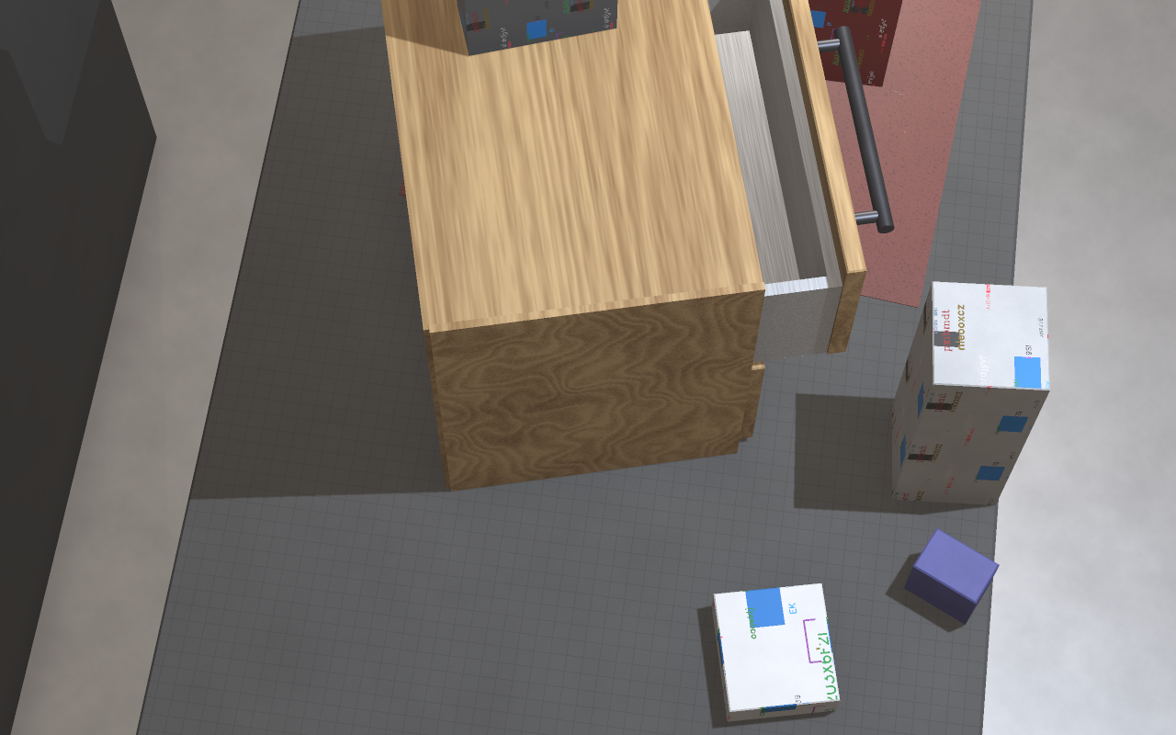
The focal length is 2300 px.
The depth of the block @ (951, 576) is 152 cm.
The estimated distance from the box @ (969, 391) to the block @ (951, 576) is 16 cm.
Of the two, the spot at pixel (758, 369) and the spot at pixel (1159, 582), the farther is the spot at pixel (1159, 582).
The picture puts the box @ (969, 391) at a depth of 142 cm.
